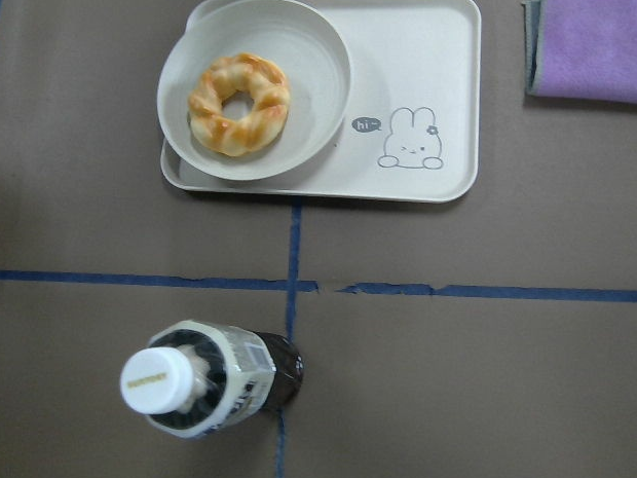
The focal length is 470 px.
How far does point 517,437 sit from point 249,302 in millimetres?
255

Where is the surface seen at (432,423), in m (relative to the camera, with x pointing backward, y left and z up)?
(-0.396, -0.094, -0.153)

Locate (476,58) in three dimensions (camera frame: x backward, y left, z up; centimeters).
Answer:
(-46.6, -15.5, 17.8)

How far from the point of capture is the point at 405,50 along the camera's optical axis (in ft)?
1.589

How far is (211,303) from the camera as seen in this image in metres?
0.453

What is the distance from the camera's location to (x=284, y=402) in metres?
0.419

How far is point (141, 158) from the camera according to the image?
507 mm

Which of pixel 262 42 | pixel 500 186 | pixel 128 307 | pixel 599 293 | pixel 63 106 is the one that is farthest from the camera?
pixel 63 106

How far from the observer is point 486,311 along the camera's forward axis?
1.348ft

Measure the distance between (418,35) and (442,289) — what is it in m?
0.262

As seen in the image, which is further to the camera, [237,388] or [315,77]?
[315,77]

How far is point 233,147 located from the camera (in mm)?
460

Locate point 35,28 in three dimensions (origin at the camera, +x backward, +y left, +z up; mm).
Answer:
(-579, 348, 259)

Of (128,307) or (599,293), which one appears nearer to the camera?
(599,293)

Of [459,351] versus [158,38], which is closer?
[459,351]

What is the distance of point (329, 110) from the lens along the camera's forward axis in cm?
47.3

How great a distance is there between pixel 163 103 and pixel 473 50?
1.037ft

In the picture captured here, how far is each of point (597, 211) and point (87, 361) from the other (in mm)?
491

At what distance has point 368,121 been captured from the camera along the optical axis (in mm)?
472

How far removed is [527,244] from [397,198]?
121 mm

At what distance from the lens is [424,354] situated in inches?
16.17

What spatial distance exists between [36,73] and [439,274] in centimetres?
51.6

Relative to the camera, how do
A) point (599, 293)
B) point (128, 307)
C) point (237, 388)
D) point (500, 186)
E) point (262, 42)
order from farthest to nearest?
1. point (262, 42)
2. point (128, 307)
3. point (500, 186)
4. point (599, 293)
5. point (237, 388)
